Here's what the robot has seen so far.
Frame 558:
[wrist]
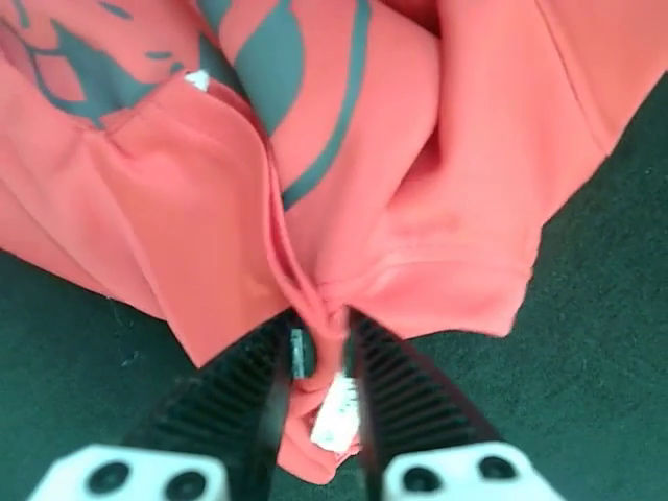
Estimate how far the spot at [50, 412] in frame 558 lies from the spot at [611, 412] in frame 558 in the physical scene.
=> ~25.7 centimeters.
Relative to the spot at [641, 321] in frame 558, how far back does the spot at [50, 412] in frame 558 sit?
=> ~3.0 centimeters.
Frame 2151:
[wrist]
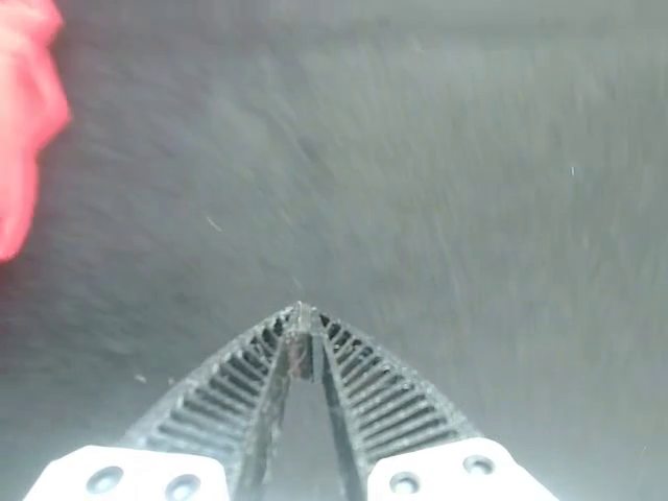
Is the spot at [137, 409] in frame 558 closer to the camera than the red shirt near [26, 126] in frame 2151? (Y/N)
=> N.
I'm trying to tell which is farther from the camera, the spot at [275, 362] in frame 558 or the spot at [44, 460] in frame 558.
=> The spot at [44, 460] in frame 558.
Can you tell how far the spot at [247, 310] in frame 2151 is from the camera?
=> ~17.3 centimeters.
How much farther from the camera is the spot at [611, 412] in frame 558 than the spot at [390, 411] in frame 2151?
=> 12.2 centimeters.
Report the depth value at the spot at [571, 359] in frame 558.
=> ~20.2 centimeters.
